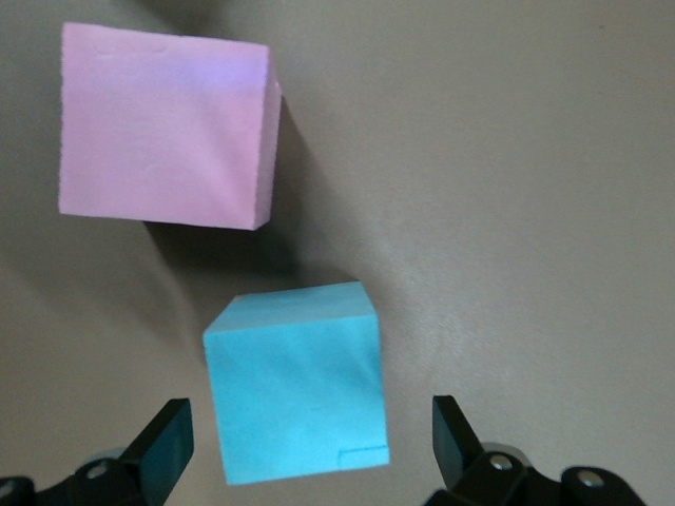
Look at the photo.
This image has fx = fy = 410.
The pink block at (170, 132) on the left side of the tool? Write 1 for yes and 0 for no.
1

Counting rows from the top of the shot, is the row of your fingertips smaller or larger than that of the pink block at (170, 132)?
larger

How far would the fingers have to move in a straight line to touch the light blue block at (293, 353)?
31 mm

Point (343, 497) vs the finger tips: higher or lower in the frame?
lower

